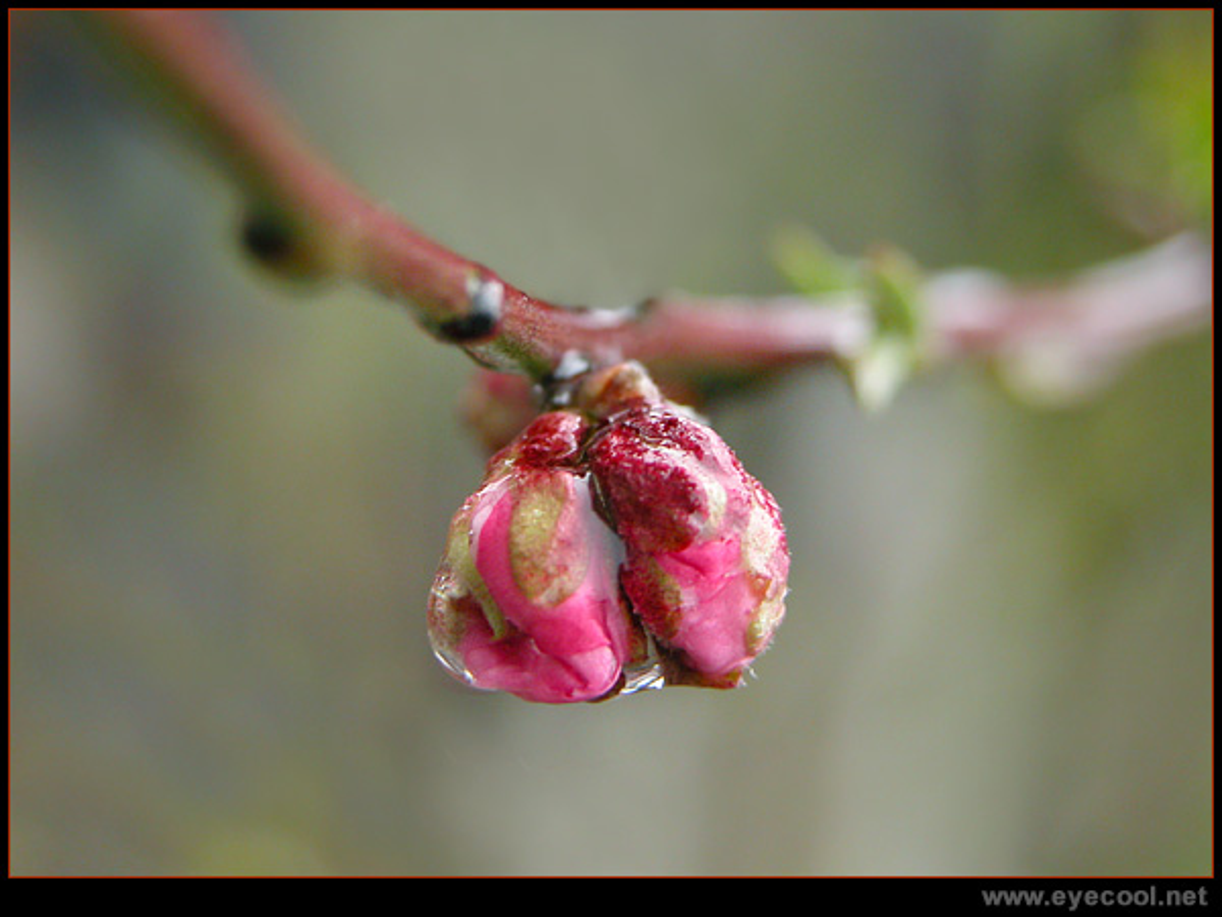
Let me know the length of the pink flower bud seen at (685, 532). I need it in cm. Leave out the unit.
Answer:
1.5
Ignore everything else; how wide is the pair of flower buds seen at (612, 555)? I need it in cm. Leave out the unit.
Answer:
1.7
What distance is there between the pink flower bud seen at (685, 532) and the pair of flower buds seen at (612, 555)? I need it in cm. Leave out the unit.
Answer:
0.4
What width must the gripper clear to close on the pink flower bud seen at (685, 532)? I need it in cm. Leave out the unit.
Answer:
0.7
